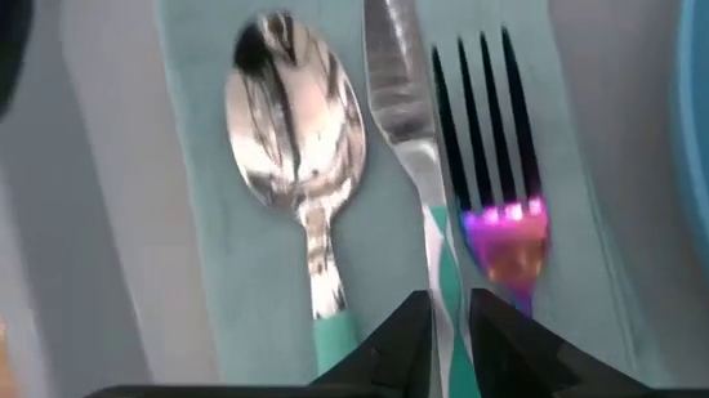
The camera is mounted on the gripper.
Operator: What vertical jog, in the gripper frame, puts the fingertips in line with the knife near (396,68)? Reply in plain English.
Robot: The gripper's vertical error to the knife near (396,68), expressed in its own frame, is 2.4 in up.
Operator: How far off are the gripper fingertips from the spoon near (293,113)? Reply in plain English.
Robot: The distance separating the spoon near (293,113) from the fingertips is 2.9 in.
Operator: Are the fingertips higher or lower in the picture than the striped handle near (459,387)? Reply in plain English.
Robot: In the picture, the fingertips appear higher than the striped handle near (459,387).
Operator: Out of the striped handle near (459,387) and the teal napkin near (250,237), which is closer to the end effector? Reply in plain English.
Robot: Of the teal napkin near (250,237) and the striped handle near (459,387), the fingertips are closer to the striped handle.
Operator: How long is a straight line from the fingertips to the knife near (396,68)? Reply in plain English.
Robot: The gap between the jaw tips and the knife near (396,68) is about 3.0 in.
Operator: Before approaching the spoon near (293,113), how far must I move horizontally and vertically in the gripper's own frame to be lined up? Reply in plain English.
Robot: In the gripper's own frame, pointing the fingers straight at the spoon near (293,113) calls for a shift of 1.8 in left and 1.9 in up.
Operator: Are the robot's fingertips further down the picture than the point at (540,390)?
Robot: No.
